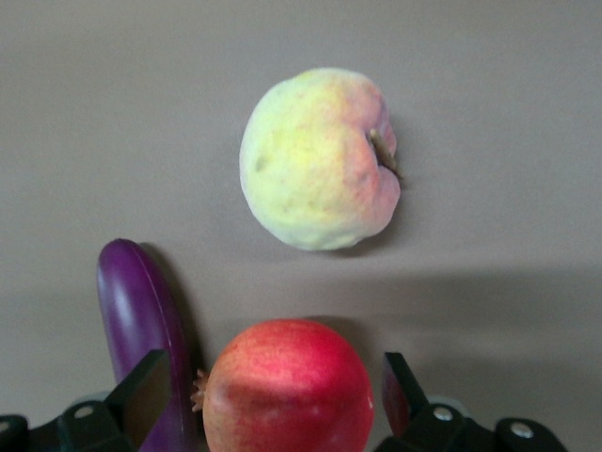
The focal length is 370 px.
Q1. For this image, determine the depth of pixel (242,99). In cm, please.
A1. 22.0 cm

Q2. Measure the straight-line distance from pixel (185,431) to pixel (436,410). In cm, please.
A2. 15.3 cm

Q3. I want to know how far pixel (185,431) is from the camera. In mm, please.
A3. 200 mm

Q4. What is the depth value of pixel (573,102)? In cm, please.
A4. 18.4 cm

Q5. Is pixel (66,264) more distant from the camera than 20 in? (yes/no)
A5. no

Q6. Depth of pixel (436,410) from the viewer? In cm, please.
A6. 10.5 cm

